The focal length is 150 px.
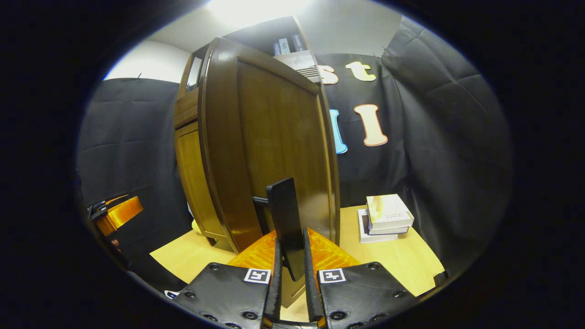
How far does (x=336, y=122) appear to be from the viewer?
0.308m

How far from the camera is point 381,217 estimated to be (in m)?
0.157

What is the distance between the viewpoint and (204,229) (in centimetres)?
16.7

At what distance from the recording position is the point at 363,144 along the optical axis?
1.001 ft

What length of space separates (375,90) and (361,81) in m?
0.046

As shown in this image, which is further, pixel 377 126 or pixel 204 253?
pixel 377 126

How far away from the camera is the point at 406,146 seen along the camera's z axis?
265 mm

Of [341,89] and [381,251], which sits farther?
[341,89]

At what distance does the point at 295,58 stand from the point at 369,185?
326 millimetres

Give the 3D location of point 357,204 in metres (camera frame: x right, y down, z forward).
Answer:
(0.157, 0.102, 0.325)

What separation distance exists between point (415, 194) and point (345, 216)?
181 millimetres

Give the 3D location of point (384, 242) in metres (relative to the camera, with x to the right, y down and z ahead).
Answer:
(0.122, 0.114, 0.145)

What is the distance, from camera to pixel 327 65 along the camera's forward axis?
12.60 inches

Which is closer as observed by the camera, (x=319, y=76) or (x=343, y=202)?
(x=319, y=76)

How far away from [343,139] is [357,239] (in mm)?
236

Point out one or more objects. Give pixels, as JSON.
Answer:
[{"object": "light wood table", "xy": [411, 267]}]

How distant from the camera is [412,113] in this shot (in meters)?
0.223

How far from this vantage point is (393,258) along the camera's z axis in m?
0.109
